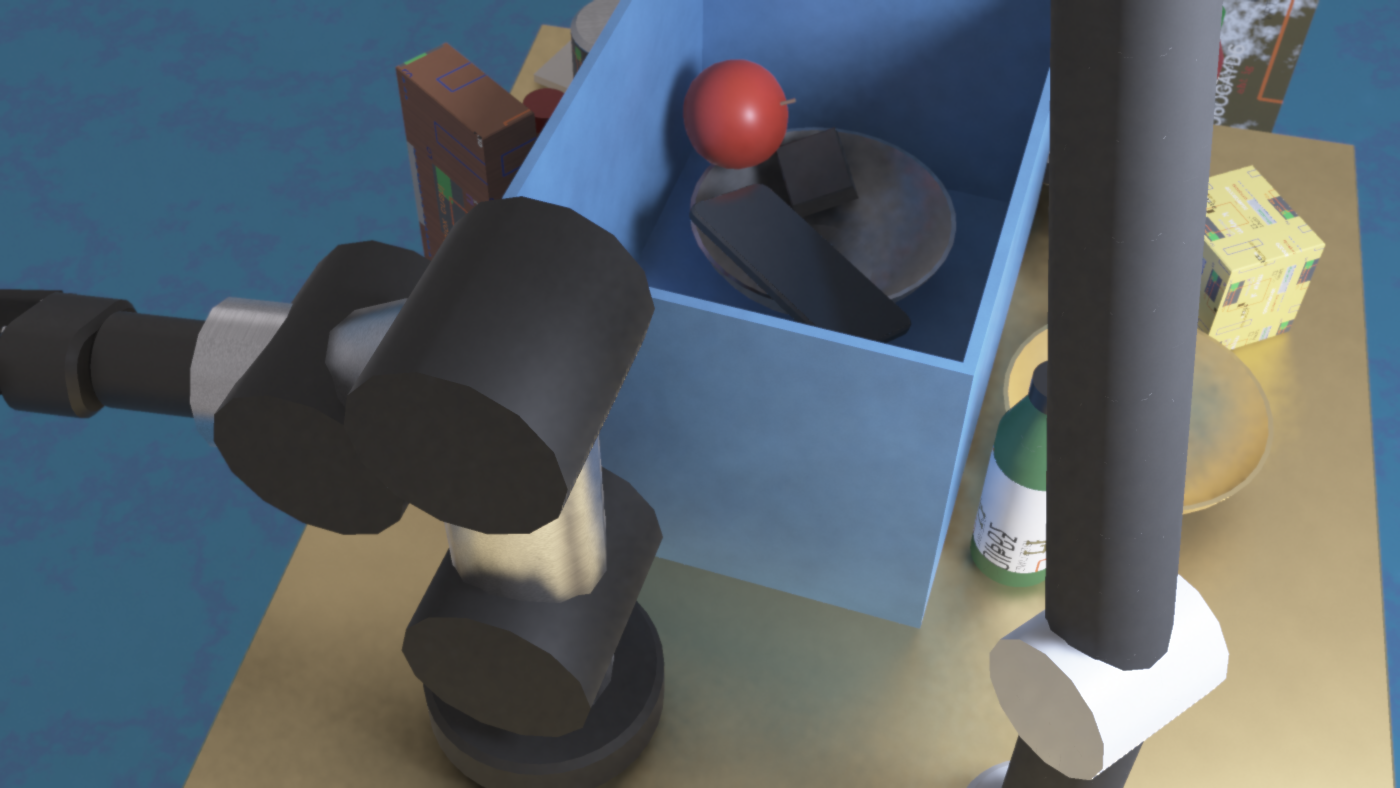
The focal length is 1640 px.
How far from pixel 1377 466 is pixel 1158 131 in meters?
1.756

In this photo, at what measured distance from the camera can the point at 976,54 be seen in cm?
110.1

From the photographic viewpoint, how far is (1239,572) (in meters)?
0.978

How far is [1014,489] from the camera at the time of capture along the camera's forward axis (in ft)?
2.974

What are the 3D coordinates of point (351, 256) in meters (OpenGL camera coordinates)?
(-0.172, 0.068, -0.810)

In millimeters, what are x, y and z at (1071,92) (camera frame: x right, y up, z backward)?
(119, 96, -524)

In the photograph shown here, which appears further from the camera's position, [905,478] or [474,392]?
[905,478]

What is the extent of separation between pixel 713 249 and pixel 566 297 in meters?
0.436

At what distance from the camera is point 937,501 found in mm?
859

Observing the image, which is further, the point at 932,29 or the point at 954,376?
the point at 932,29

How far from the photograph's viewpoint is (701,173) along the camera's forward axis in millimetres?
1200

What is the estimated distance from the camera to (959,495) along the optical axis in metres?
1.013

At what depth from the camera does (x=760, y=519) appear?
3.017 feet

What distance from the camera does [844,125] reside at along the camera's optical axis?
46.46 inches

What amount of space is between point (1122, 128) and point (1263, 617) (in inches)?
20.70

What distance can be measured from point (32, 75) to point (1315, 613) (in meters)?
2.244

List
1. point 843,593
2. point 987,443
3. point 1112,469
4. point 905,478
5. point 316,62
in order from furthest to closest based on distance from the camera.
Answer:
point 316,62 → point 987,443 → point 843,593 → point 905,478 → point 1112,469
